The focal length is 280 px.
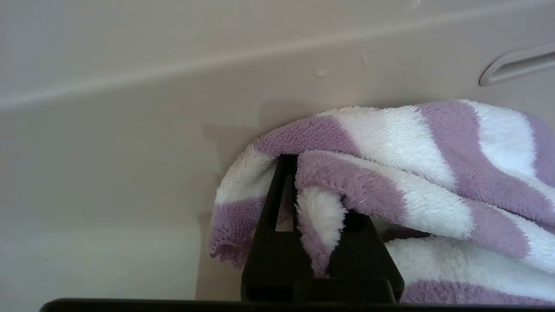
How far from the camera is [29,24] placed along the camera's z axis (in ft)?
0.365
